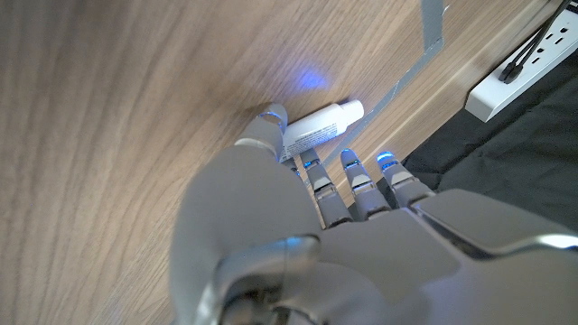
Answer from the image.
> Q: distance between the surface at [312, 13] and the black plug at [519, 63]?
roughly 0.360 metres
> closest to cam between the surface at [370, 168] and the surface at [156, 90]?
the surface at [156, 90]
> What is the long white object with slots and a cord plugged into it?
It is a power strip.
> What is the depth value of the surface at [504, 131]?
roughly 0.422 metres
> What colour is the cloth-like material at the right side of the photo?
It is black.
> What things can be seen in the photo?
Robot hand, small white tube, wooden surface, grey tape, power strip with a plug, dark fabric.
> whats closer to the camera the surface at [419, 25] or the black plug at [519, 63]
the surface at [419, 25]
